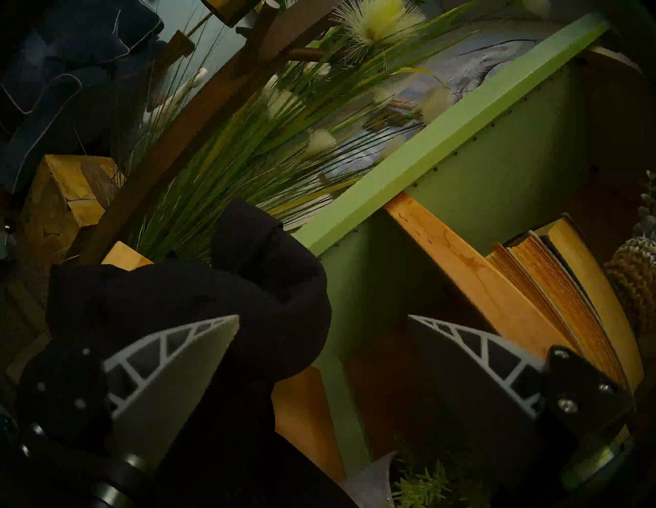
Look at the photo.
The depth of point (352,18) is 0.328 meters.
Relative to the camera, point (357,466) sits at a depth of 0.352 meters.
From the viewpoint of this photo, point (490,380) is 0.061 meters away.
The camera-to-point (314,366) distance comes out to 0.503 meters.
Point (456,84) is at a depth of 0.796 meters.
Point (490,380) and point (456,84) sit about 1.065 meters from each other.
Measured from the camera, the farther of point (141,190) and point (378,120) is point (378,120).
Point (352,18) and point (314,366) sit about 0.627 meters from each other.
